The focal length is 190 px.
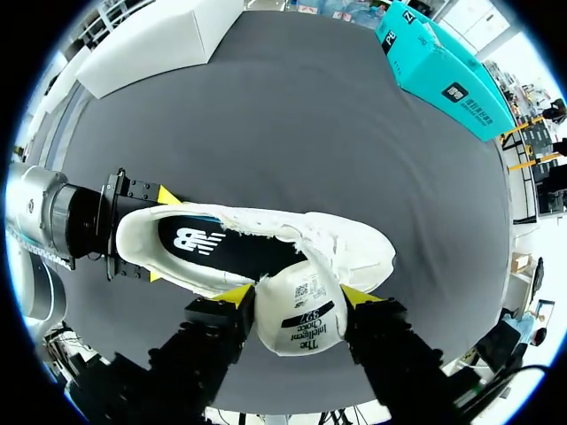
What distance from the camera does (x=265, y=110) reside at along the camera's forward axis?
23.9cm

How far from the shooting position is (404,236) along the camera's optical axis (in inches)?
10.00

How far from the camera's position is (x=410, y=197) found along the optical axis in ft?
0.855

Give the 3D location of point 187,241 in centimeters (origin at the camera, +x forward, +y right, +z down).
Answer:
(17.4, -11.8, 2.5)

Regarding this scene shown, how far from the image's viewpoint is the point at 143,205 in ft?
0.532

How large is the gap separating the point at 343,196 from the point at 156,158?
28.4 cm

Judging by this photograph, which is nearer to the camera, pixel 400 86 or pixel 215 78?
pixel 215 78

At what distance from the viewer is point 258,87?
240 millimetres

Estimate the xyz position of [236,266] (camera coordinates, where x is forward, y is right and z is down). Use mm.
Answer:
(189, -65, 53)

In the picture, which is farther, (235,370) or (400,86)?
(400,86)

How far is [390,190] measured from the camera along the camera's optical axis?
0.838 ft

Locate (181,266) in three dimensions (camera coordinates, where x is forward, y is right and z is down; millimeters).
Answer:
(173, -129, 54)

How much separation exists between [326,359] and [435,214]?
0.307m

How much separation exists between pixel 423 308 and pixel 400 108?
0.381m

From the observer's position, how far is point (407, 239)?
0.255 meters

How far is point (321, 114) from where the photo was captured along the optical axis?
0.249 meters

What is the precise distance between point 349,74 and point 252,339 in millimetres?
472

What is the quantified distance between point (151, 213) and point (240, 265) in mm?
106

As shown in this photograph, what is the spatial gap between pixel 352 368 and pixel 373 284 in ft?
0.628

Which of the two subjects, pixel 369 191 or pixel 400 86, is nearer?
pixel 369 191

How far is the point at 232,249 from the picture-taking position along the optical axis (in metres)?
0.184

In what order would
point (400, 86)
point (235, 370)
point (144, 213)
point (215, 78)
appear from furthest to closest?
point (400, 86)
point (215, 78)
point (235, 370)
point (144, 213)

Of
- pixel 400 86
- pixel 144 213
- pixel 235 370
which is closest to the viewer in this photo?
pixel 144 213
